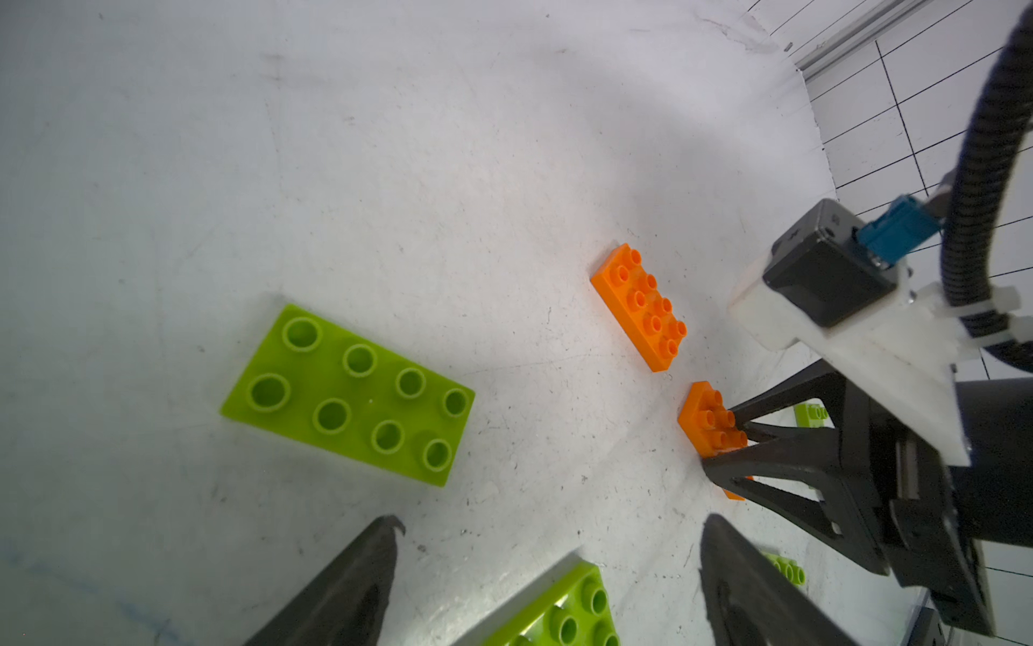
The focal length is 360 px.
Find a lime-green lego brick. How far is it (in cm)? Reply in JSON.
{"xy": [432, 422], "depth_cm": 11.7}
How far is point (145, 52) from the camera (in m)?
0.101
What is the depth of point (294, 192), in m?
0.116
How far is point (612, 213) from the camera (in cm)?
21.6
